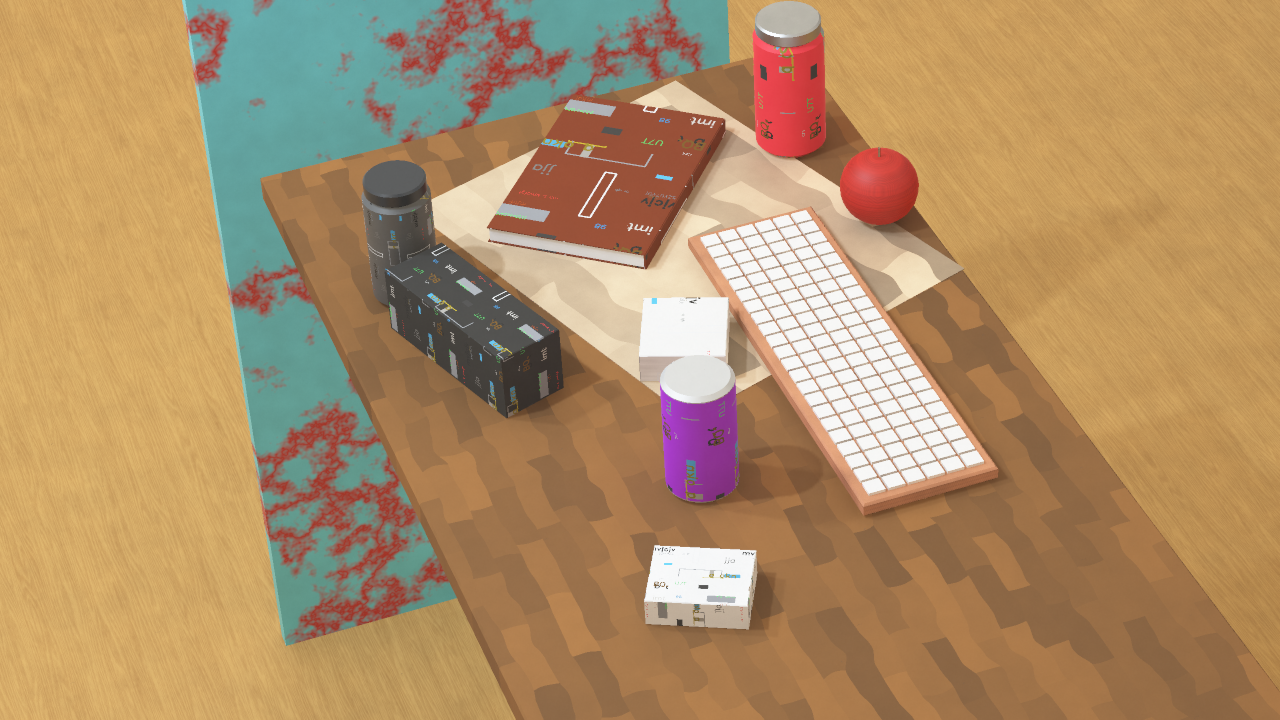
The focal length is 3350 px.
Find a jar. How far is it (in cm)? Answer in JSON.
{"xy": [395, 217], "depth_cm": 314.9}
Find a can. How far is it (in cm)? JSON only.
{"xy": [699, 428], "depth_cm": 292.1}
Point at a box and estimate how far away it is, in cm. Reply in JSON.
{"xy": [682, 332], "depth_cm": 312.4}
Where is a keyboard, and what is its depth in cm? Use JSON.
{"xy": [842, 361], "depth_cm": 309.9}
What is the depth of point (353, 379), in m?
3.172
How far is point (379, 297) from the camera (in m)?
3.222
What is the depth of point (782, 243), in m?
3.247
